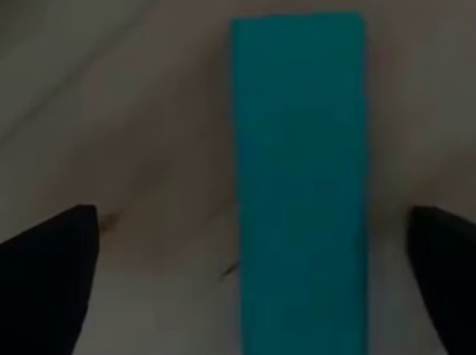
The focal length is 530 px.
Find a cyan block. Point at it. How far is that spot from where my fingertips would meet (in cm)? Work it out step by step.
Where the fingertips would meet: pixel (259, 222), depth: about 10.9 cm
Cyan block: pixel (298, 203), depth: about 10.0 cm
Ahead = object depth - fingertip depth = 10.0 - 10.9 = -0.9 cm
Right of the fingertips: about 0.6 cm
Down from the fingertips: about -0.5 cm
Total distance = sqrt(ahead^2 + right^2 + down^2) = sqrt((-0.9)^2 + 0.6^2 + (-0.5)^2) = 1.2 cm
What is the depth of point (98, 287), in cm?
12.3
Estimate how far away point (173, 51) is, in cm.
11.5
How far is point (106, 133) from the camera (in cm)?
11.9
